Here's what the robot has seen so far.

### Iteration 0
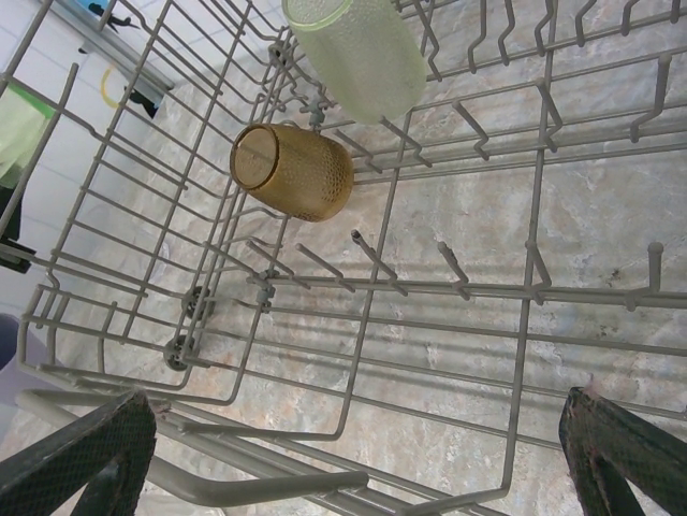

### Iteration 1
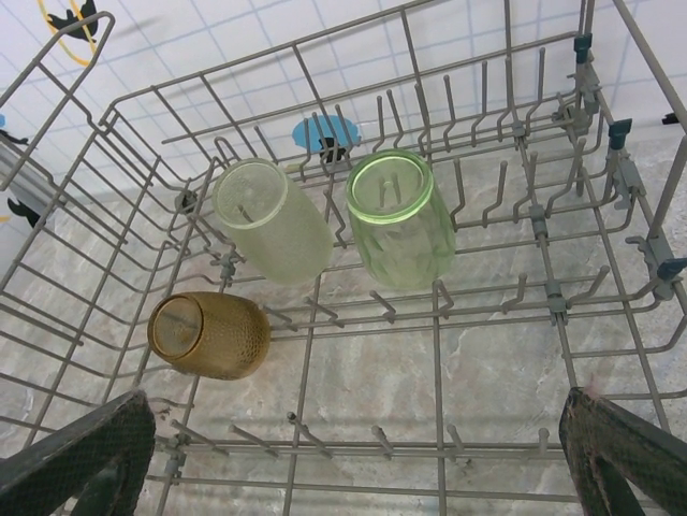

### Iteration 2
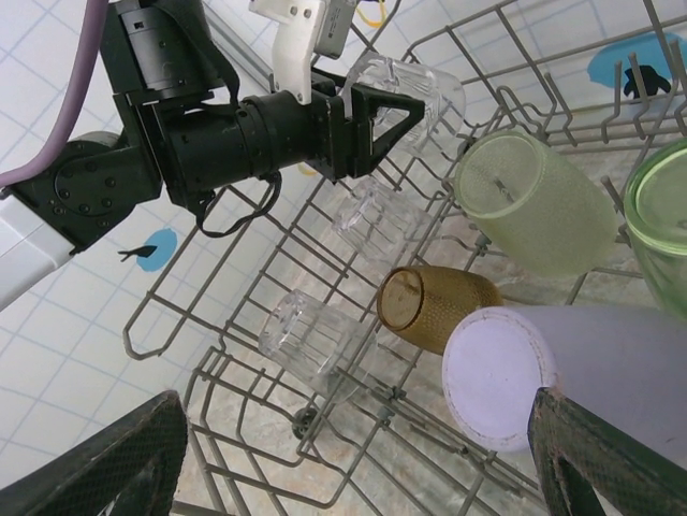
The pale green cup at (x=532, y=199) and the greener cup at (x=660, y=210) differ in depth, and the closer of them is the greener cup.
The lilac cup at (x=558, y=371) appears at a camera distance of 6.3 in.
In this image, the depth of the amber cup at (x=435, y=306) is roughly 11.6 in.
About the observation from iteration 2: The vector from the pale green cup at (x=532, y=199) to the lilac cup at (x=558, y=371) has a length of 4.5 in.
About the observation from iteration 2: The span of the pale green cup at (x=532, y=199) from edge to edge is 2.6 in.
